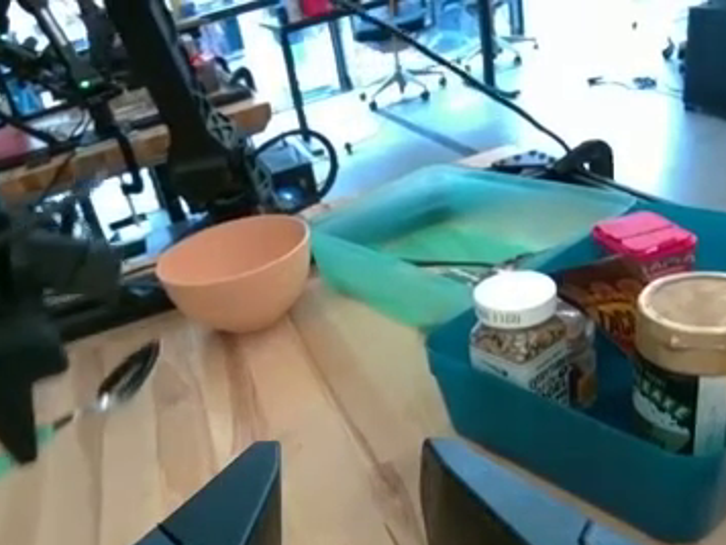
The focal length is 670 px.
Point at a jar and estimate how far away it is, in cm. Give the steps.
Pixel: (519, 333)
Opposite edges: (521, 272), (521, 386)
Apparent size = 386 - 272 = 114 px
Real size ≈ 6.5 cm
Distance from the camera = focal length * real size / apparent size = 670 * 6.5 / 114 = 38.2 cm
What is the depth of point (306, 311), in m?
0.649
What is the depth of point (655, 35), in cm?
404.3
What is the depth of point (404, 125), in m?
4.132
